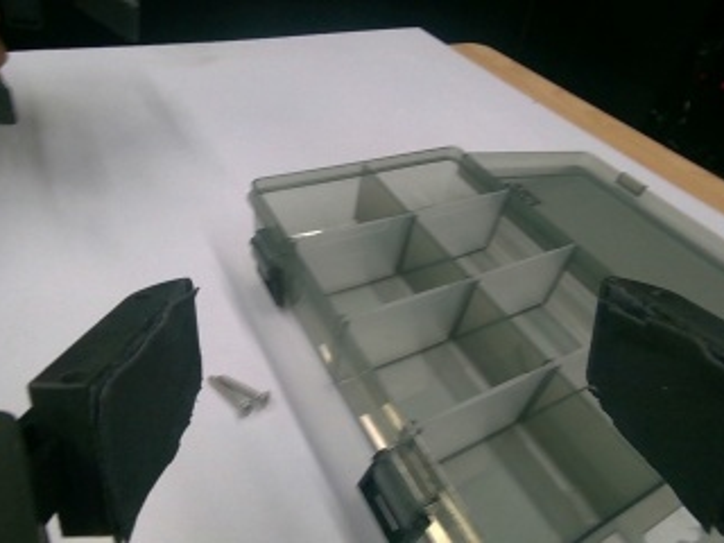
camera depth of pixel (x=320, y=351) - 21.4 cm
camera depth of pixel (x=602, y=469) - 17.4 cm
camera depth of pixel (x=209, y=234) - 27.4 cm
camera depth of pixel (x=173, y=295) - 8.4 cm
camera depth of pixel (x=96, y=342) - 6.8 cm
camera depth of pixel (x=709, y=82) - 161.1 cm
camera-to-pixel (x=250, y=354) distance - 21.9 cm
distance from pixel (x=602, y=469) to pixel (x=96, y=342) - 17.2 cm
